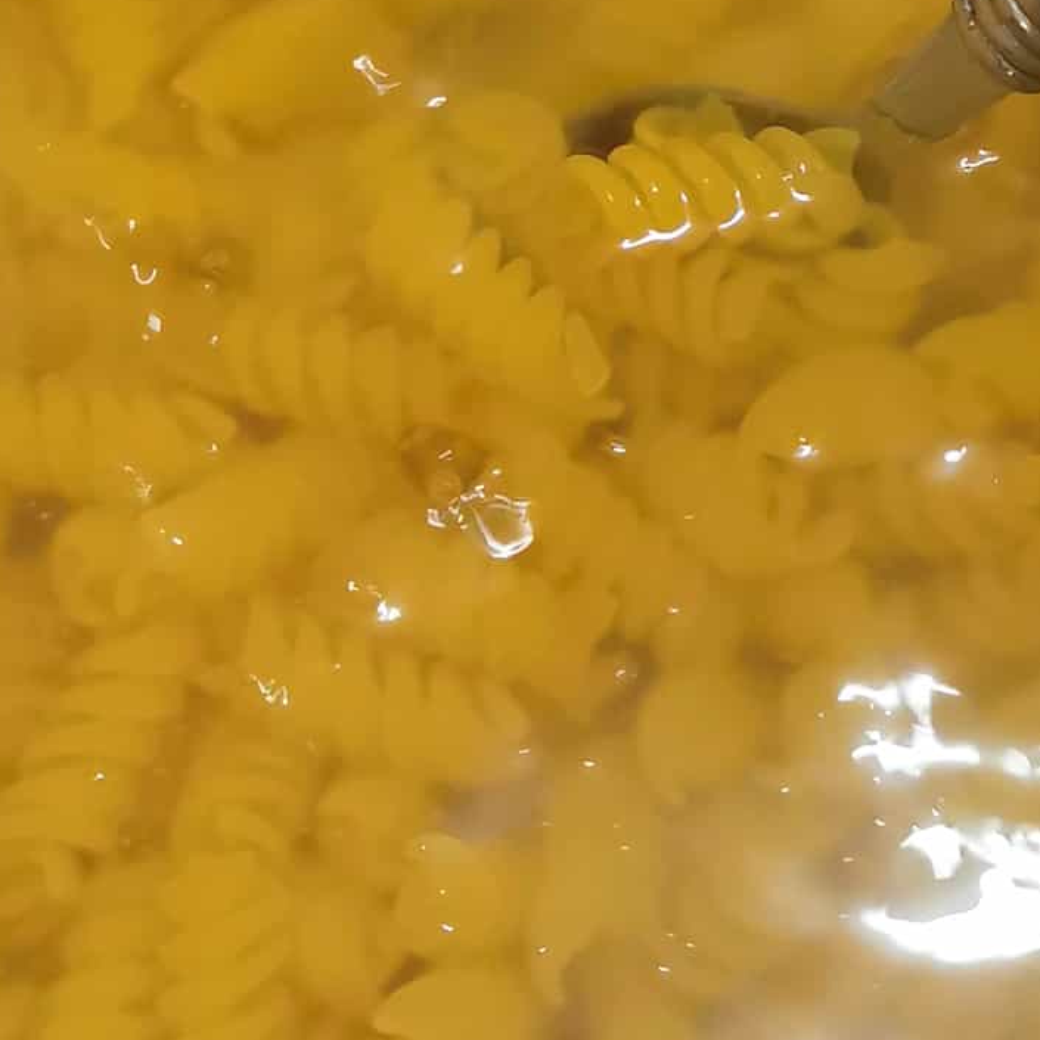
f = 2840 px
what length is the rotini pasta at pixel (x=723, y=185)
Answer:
3.6 cm
